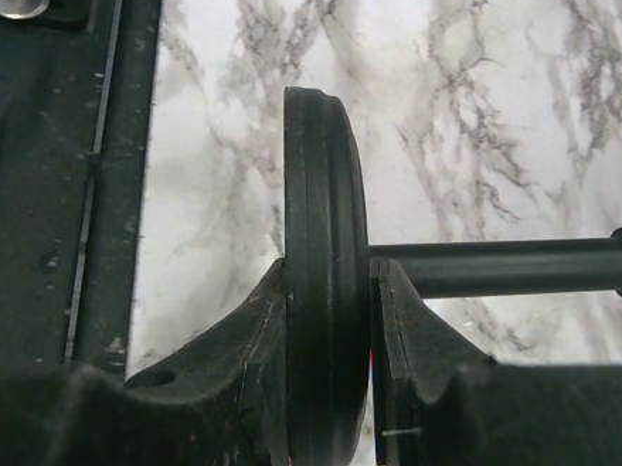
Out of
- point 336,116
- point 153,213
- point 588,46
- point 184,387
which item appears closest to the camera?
point 184,387

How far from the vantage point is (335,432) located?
12.5cm

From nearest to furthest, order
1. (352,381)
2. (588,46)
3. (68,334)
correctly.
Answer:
(352,381)
(68,334)
(588,46)

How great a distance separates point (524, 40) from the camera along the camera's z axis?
1.262 ft

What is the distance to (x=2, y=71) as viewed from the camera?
28.5 centimetres

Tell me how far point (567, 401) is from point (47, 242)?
27.3cm

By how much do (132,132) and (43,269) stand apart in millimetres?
81

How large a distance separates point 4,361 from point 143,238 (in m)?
0.076

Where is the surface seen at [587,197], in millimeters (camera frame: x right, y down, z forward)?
(185, -23, 354)

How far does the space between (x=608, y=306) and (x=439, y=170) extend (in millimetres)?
135

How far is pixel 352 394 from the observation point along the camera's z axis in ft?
0.407

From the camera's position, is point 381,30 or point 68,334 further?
point 381,30

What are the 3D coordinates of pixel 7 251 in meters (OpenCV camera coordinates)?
(-0.135, 0.008, 0.262)

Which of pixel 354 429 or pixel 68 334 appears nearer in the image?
pixel 354 429

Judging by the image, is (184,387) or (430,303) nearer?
(184,387)

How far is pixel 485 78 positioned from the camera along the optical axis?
0.364 meters

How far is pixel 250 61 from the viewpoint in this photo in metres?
0.323

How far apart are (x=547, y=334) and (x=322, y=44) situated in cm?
22.1

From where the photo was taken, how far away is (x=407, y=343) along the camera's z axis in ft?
0.288

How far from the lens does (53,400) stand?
4.0 centimetres

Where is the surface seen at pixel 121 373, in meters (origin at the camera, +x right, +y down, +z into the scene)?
(-0.083, 0.062, 0.258)

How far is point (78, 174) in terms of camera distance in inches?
11.06

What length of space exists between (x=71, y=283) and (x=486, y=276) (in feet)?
0.627
